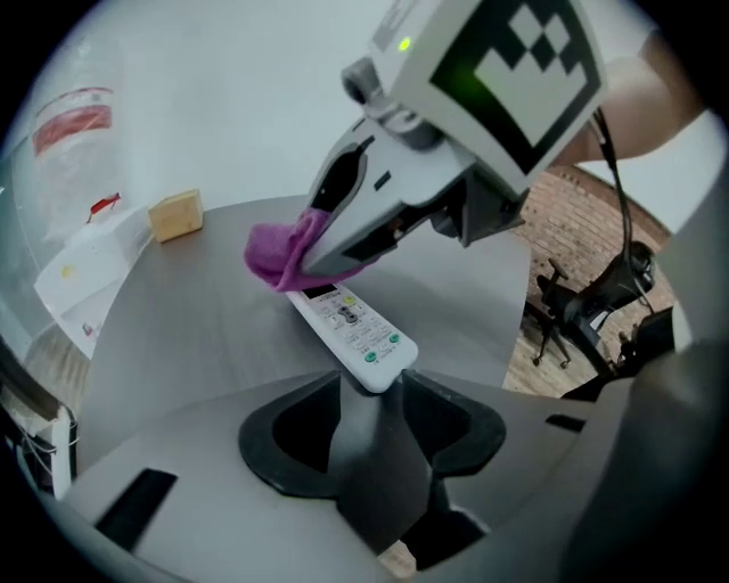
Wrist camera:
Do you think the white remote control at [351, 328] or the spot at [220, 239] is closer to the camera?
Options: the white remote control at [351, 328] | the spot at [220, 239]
the white remote control at [351, 328]

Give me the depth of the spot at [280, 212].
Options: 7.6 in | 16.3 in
16.3 in

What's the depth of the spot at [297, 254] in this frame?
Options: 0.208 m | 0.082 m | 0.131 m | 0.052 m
0.131 m

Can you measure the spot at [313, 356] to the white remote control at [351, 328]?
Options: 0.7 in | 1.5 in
1.5 in

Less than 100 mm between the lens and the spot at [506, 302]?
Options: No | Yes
No

